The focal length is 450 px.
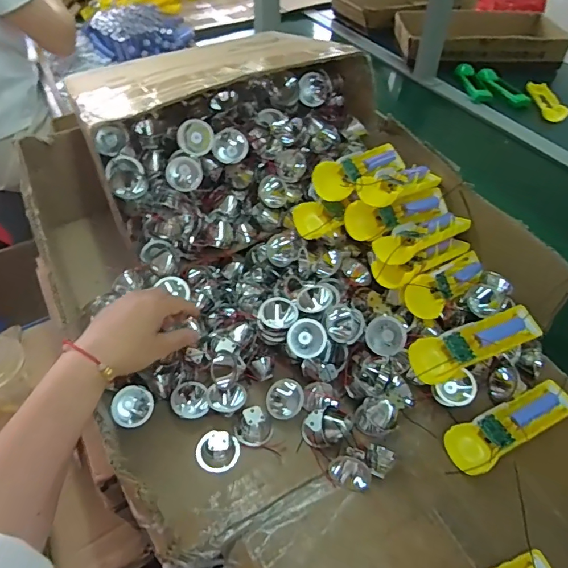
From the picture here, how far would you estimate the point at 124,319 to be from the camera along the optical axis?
1.332 feet

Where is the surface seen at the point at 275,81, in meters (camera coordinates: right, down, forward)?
(-0.012, -0.267, 0.596)

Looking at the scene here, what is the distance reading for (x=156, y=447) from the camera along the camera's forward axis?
48.5cm

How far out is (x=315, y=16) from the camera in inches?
50.38

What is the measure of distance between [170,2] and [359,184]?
1083 mm

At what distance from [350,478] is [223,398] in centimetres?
15.8

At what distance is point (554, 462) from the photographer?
0.54m

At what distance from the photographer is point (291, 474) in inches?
18.59

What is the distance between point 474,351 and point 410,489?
0.530ft

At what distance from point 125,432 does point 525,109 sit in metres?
0.92

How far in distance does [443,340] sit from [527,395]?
11.3 centimetres

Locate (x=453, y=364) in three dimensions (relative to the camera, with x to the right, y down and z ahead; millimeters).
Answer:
(186, 89, 496)

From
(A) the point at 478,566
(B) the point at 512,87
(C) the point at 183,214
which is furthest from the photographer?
(B) the point at 512,87

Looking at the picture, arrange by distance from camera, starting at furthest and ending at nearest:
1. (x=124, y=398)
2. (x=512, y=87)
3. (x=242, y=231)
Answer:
(x=512, y=87)
(x=242, y=231)
(x=124, y=398)

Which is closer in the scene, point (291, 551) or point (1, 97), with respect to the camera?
point (291, 551)

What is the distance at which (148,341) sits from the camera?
0.41 meters

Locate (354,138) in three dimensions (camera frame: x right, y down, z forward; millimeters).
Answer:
(95, -194, 601)

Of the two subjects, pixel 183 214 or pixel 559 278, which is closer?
pixel 559 278

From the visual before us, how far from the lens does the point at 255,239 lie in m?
0.62

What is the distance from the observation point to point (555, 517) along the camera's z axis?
0.43 m

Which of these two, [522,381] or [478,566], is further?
[522,381]

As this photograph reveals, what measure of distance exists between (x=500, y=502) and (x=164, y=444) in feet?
1.12

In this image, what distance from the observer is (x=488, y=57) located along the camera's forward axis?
0.99 metres
